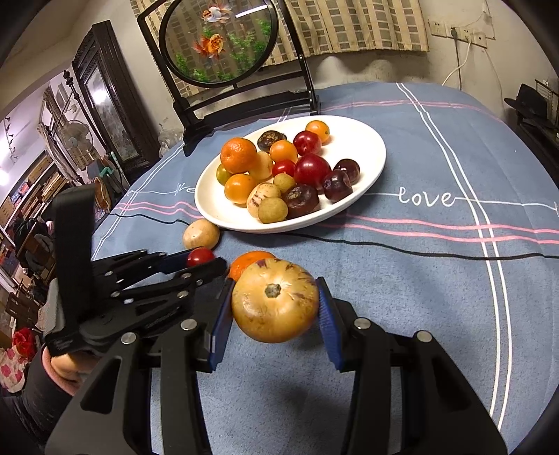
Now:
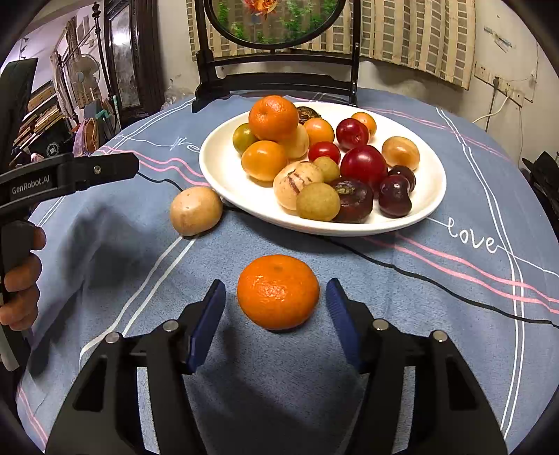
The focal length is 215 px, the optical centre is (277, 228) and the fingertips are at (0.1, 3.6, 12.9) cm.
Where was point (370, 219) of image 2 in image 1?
[321, 210]
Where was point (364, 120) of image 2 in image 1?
[317, 126]
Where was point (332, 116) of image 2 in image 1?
[293, 131]
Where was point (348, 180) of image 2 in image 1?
[298, 186]
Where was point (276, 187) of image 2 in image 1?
[248, 207]
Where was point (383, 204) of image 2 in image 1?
[328, 196]
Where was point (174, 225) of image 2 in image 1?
[188, 250]
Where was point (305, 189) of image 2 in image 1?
[261, 204]
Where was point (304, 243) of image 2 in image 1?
[276, 240]
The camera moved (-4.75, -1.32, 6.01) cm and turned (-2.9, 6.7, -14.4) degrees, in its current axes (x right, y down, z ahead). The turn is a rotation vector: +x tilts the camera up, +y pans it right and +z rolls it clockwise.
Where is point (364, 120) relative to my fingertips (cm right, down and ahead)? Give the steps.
Same point in image 1: (317, 126)
Lens distortion: too large to triangulate
Estimated depth ~ 22.8 cm
Right of the camera ~ 11.0 cm
Down from the camera ~ -13.5 cm
From the fingertips = (right, down, depth) - fingertips = (11.0, -13.5, 22.8) - (0.1, 3.6, 12.9) = (10.9, -17.1, 9.9) cm
Would the fingertips close on that exact spot? no
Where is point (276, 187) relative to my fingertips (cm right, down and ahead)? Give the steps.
Same point in image 1: (248, 207)
Lens distortion: small
Corrected for the turn = (248, 207) rotated by (2.9, -6.7, 14.4) degrees = (230, 186)
Shift in x = 230 - 276 = -46 px
Pixels from centre = 230 - 277 = -47 px
Depth = (focal length * move right - pixels from centre * move ahead) / shift = (215 * (-4.75) - (-47) * 6.01) / (-46) = (-1021.25 - (-282.47)) / (-46) = -738.78 / (-46) = 16.1 cm
Right of the camera = (x - centre x) * depth / focal length = (276 - 277) * 16.1 / 215 = -0.1 cm
Down from the camera = (y - centre y) * depth / focal length = (187 - 228) * 16.1 / 215 = -3.1 cm
From the fingertips = (right, down, depth) - fingertips = (-0.1, -3.1, 16.1) - (0.1, 3.6, 12.9) = (-0.2, -6.7, 3.2) cm
Would the fingertips close on that exact spot? no
